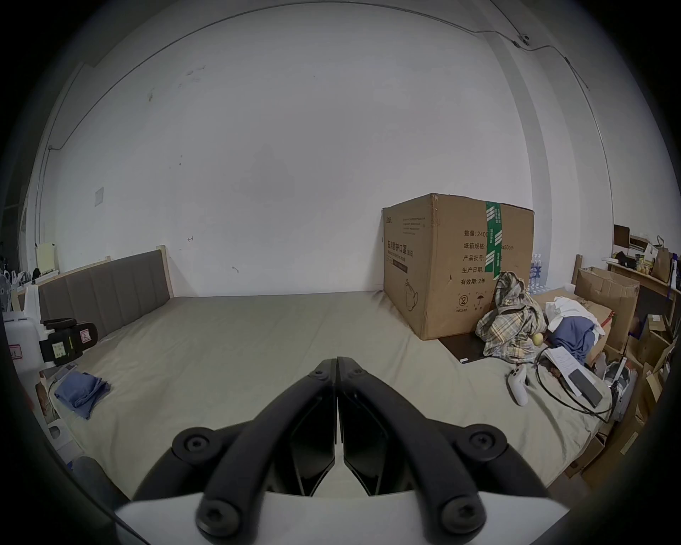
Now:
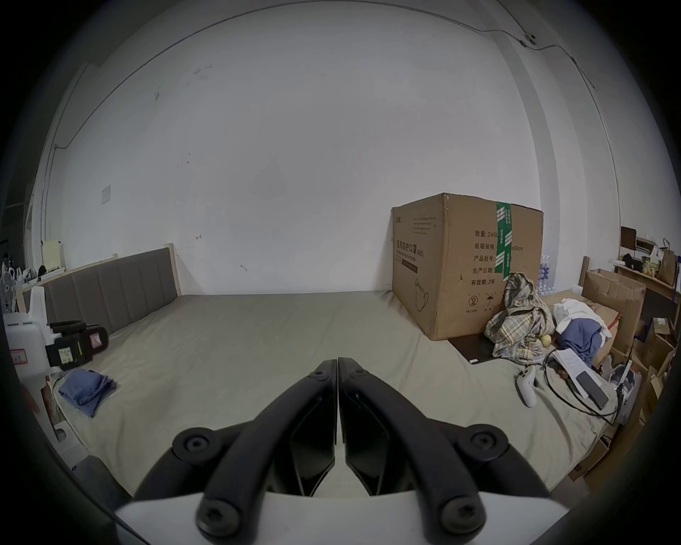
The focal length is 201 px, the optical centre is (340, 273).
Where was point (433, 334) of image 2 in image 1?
[423, 334]
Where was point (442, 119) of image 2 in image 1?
[433, 120]
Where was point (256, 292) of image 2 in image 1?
[248, 294]
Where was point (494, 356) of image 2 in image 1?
[484, 354]
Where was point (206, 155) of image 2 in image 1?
[198, 156]
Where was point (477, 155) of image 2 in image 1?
[468, 155]
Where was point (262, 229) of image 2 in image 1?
[254, 231]
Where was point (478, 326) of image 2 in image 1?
[469, 325]
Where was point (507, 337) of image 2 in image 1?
[498, 336]
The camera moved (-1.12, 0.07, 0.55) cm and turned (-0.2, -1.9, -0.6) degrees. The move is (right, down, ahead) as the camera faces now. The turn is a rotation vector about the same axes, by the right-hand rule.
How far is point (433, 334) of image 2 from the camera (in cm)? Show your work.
Match in image 1: (423, 334)
Lens distortion: too large to triangulate
Estimated depth ≈ 63.5 cm
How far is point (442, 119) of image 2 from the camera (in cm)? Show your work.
Match in image 1: (433, 120)
Lens distortion: too large to triangulate
Estimated depth ≈ 94.9 cm
